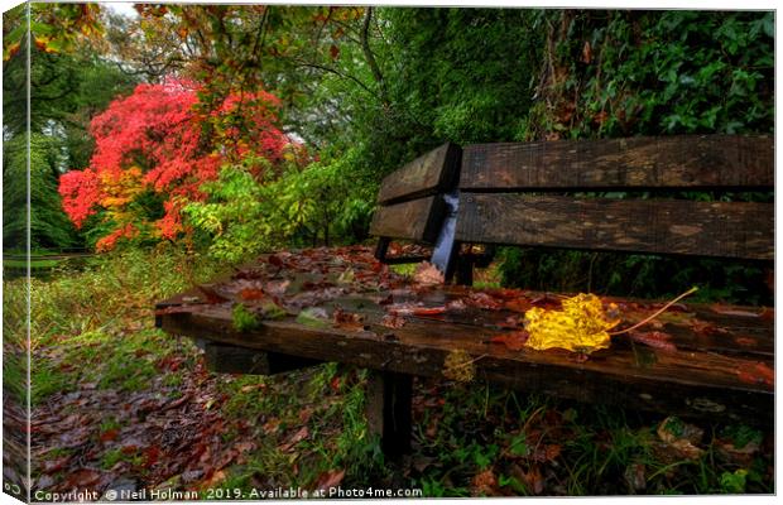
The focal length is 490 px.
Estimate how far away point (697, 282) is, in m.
1.337
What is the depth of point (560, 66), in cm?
162.7
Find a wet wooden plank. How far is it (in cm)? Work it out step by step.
Location: (520, 368)
Edge pixels: (162, 322), (768, 393)
Apparent size = √((768 − 162)² + (393 − 322)²) = 610 px
Real size ≈ 93.7 cm
Depth = focal length × real size / apparent size = 490 × 93.7 / 610 = 75.3 cm
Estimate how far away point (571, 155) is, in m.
1.224
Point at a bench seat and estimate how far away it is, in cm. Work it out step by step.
Location: (480, 327)
Edge pixels: (162, 302), (773, 373)
Apparent size = √((773 − 162)² + (373 − 302)²) = 615 px
Real size ≈ 109.9 cm
Depth = focal length × real size / apparent size = 490 × 109.9 / 615 = 87.6 cm
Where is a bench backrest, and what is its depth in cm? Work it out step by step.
Location: (625, 222)
Edge pixels: (383, 192), (773, 184)
Apparent size = √((773 − 383)² + (192 − 184)²) = 390 px
Real size ≈ 91.3 cm
Depth = focal length × real size / apparent size = 490 × 91.3 / 390 = 114.7 cm
